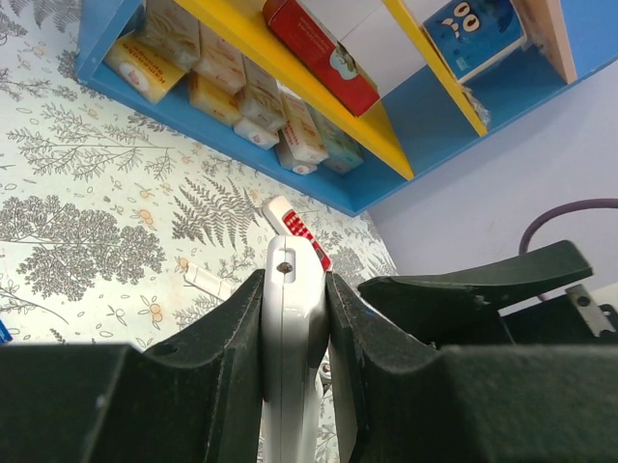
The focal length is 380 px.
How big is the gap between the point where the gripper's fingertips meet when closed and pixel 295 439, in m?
0.057

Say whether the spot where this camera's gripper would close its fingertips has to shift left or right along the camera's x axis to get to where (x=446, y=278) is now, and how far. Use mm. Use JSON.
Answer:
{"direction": "right", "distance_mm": 75}

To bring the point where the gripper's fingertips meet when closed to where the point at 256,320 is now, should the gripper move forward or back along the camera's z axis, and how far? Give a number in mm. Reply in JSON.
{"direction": "back", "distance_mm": 50}

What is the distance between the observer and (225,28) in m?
0.365

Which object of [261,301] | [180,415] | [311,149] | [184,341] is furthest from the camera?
[311,149]

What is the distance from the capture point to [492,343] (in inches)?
8.23

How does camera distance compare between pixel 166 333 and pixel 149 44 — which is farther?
pixel 149 44

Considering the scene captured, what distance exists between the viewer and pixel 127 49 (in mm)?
400

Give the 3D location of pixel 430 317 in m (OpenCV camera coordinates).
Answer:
(0.070, 0.045, 0.205)

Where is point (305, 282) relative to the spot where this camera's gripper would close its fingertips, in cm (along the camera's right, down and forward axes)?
(0.3, -0.4, -3.3)

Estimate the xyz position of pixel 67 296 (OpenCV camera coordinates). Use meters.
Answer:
(-0.173, 0.045, 0.276)

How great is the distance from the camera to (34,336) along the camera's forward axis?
249mm

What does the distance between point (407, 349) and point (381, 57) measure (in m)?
0.901

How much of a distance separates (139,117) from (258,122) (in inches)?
6.47

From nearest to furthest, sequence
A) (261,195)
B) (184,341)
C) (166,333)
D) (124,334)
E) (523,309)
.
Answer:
(184,341), (523,309), (124,334), (166,333), (261,195)

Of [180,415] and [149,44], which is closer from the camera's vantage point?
[180,415]

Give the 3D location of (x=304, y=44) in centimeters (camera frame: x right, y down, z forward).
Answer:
(0.4, -23.3, 46.2)

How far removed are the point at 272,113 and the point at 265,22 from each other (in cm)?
11.6

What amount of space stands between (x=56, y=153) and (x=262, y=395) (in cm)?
31.2

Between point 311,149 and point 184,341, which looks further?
point 311,149

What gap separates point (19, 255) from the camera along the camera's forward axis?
0.870ft

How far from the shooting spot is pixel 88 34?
1.239 feet

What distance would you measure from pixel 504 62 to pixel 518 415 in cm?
69.3

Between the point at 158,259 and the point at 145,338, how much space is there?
0.077 metres

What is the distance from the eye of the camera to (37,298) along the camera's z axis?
26.1 centimetres

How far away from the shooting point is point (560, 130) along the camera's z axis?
66.7cm

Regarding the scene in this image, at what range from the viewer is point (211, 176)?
1.547 feet
